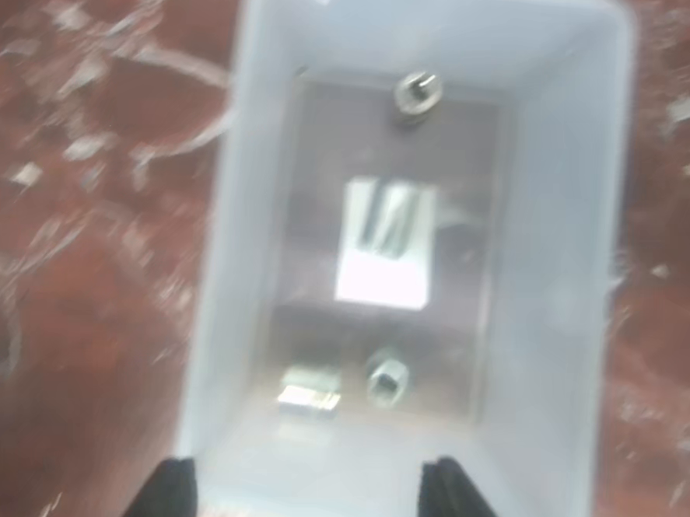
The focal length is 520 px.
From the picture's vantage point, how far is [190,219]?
217 millimetres

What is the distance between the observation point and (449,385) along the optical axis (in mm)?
221

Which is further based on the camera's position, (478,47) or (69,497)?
(69,497)

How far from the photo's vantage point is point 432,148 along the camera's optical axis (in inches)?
8.55

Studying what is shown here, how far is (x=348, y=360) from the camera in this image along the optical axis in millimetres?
220

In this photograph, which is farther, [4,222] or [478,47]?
[4,222]

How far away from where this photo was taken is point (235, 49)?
0.706ft

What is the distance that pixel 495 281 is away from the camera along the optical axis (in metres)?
0.220

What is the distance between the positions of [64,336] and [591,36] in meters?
0.222

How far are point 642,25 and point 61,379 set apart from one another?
0.278 metres

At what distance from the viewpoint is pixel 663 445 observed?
0.225 meters

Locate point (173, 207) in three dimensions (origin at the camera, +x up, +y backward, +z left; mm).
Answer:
(21, -217, 73)

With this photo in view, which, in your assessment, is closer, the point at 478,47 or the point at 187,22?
the point at 478,47

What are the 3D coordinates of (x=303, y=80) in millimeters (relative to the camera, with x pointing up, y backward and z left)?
(71, -215, 18)

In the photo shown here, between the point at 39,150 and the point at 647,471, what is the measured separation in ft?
0.905

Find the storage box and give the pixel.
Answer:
(572, 291)

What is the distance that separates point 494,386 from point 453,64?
0.118 metres

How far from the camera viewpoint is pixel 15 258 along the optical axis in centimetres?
21.6
